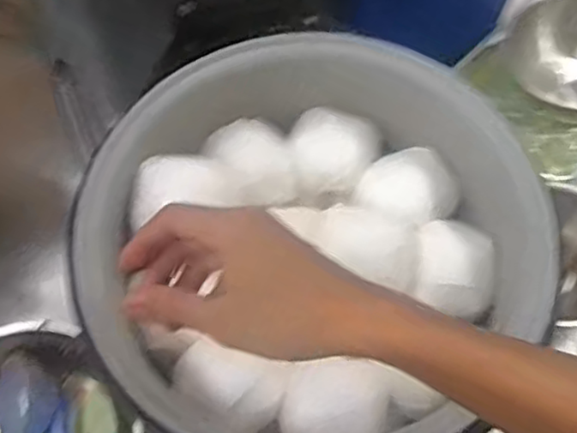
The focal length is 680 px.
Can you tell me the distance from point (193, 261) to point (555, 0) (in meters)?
0.694

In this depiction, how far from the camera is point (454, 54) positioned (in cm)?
91.8

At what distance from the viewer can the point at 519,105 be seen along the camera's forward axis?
952 millimetres

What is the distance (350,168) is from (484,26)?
0.407m

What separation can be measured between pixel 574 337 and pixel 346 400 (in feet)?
1.283

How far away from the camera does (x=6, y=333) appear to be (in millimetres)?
742

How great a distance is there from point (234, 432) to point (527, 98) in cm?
66.5

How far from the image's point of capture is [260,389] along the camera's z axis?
52.7 centimetres

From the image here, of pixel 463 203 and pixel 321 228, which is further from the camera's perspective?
pixel 463 203

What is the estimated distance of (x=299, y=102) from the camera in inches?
24.74

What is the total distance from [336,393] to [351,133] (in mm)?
236

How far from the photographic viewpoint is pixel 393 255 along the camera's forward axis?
55.5 centimetres

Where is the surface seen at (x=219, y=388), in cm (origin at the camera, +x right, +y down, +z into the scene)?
(-5.3, 13.2, 52.0)

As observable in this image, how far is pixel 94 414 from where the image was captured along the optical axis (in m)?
0.721

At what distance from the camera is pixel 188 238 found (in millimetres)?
382

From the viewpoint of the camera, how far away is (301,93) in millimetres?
620

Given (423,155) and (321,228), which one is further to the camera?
(423,155)

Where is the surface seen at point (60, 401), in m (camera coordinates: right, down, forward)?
(-0.247, 0.201, 0.743)

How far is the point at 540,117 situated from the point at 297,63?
437 mm

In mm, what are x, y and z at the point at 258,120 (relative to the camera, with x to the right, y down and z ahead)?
(-27, -89, 634)
